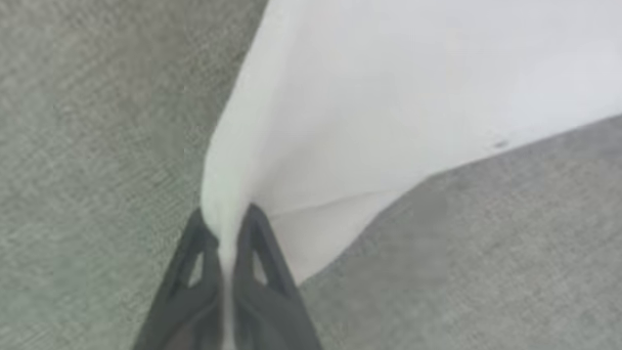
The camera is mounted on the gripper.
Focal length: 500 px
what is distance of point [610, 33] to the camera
Depth: 118mm.
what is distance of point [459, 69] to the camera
Depth: 115mm.
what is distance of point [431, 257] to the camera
Depth: 132mm.
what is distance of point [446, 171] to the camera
Depth: 128mm.
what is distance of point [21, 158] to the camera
Depth: 114mm.
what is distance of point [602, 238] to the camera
Depth: 138mm.
